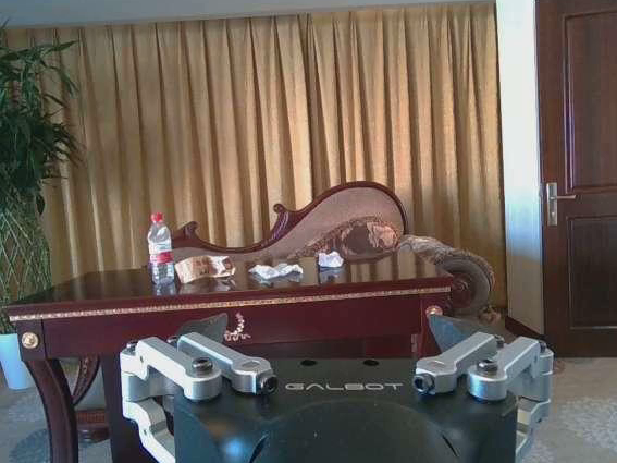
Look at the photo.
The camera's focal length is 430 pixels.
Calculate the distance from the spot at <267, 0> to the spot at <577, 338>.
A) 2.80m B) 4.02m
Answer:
A) 2.80m
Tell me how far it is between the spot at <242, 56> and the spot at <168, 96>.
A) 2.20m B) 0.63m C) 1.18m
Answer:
B) 0.63m
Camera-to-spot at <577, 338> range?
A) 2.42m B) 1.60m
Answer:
A) 2.42m
